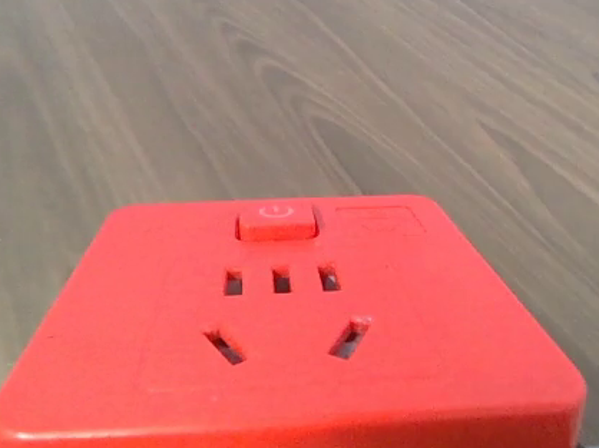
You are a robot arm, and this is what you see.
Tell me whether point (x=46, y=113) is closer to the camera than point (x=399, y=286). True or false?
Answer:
False
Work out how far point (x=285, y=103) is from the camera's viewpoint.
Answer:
Around 310 millimetres
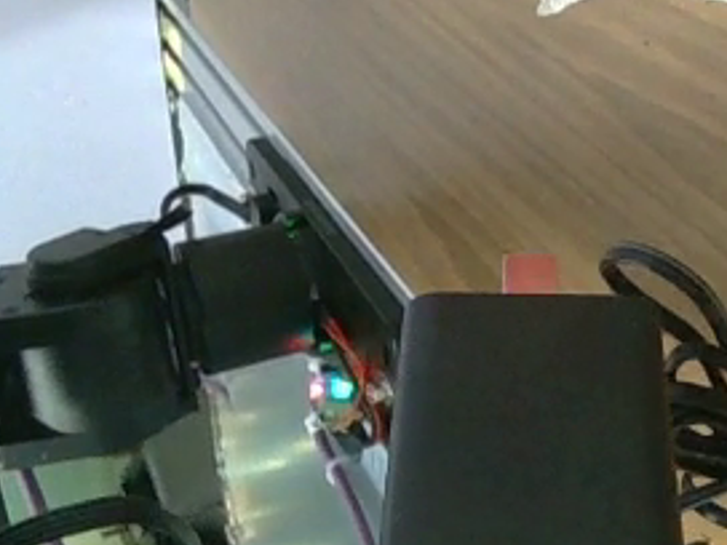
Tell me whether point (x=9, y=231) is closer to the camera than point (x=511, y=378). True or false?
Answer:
False
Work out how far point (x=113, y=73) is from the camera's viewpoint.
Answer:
Around 739 millimetres
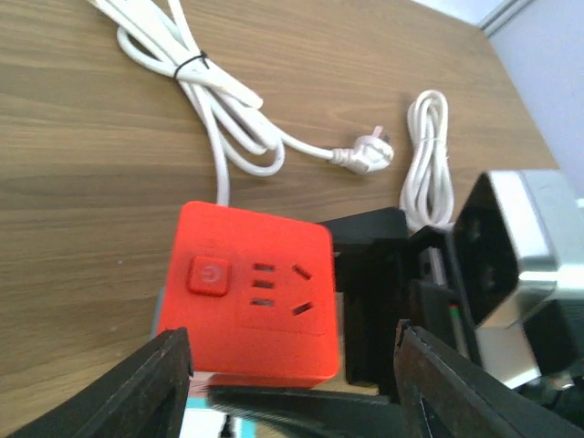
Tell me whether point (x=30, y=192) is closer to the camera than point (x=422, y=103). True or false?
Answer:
True
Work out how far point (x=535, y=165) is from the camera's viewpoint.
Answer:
Around 524 millimetres
